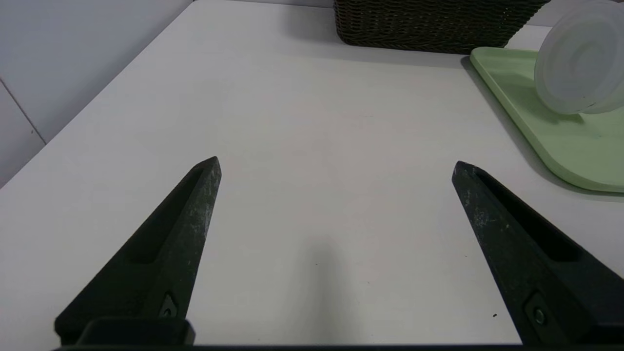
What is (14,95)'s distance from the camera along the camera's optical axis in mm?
241

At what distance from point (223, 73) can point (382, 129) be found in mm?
195

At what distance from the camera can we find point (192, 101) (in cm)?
31.7

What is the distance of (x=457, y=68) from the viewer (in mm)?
413

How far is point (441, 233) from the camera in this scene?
21.7cm

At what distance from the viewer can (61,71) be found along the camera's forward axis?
11.16 inches

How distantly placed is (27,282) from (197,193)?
157 millimetres

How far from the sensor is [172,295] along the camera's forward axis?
78 mm

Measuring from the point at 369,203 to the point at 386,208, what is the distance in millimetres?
13

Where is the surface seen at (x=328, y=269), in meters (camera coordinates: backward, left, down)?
(-0.193, -0.010, 0.057)

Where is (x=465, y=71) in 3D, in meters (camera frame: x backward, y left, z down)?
(-0.405, -0.201, -0.137)

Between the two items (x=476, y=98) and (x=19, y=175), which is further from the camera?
(x=476, y=98)

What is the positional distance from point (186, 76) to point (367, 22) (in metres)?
0.239

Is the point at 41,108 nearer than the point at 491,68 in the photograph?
Yes

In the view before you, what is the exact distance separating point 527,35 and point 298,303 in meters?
0.592

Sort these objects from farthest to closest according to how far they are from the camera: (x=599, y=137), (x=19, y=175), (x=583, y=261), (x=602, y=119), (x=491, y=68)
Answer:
1. (x=491, y=68)
2. (x=602, y=119)
3. (x=599, y=137)
4. (x=19, y=175)
5. (x=583, y=261)

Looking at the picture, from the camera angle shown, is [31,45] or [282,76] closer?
[31,45]

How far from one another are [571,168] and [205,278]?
0.311m

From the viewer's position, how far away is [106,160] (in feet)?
0.821

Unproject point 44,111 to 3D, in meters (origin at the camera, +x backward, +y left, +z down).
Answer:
(-0.268, 0.231, -0.057)

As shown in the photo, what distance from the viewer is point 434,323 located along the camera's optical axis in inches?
6.81

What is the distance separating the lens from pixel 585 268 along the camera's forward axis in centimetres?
7.3

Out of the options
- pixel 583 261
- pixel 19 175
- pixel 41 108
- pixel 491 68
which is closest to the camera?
pixel 583 261
